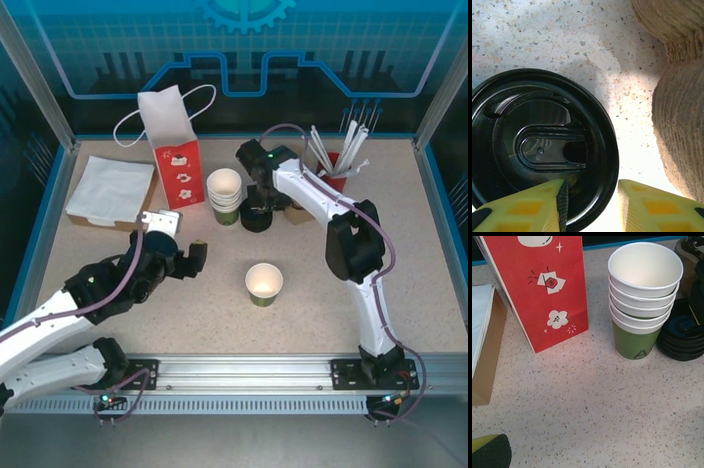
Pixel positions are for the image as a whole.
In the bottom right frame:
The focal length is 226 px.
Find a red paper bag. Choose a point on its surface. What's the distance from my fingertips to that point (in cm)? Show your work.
Where the fingertips would meet: at (618, 447), depth ≈ 9.3 cm
Red paper bag: at (534, 279), depth ≈ 28.9 cm
Ahead = object depth - fingertip depth = 28.9 - 9.3 = 19.6 cm
Right of the fingertips ≈ -10.5 cm
Down from the fingertips ≈ -14.5 cm
Total distance = √(ahead² + right² + down²) = √(19.6² + (-10.5)² + (-14.5)²) = 26.5 cm
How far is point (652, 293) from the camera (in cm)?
24.5
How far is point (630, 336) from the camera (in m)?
0.317
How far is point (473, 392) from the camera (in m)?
0.310
